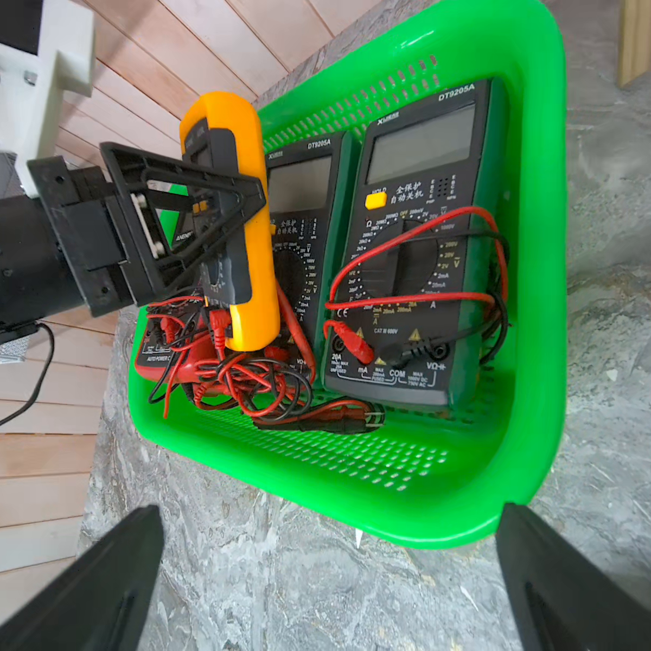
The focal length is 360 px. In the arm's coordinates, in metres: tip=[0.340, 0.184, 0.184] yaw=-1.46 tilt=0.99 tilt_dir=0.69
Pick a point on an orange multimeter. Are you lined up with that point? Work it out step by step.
Orange multimeter: at (253, 281)
Where the gripper would land, going straight down: (456, 498)
Error right in the image ≈ -0.095 m
Error up in the image ≈ 0.105 m
Image right, in the arm's axes = (cos(yaw), sin(yaw)) = (cos(-1.46), sin(-1.46)) = (0.111, -0.994)
Image up, in the arm's axes = (-sin(yaw), cos(yaw)) = (0.994, 0.111)
Move = error right × image right + error up × image up = -0.095 × (0.111, -0.994) + 0.105 × (0.994, 0.111) = (0.094, 0.106) m
Target = tip + move = (0.340, 0.184) + (0.094, 0.106) = (0.434, 0.290) m
Length of the move = √(0.094² + 0.106²) = 0.142 m
Lined up (within 0.02 m)? 0.142 ≥ 0.02, so no
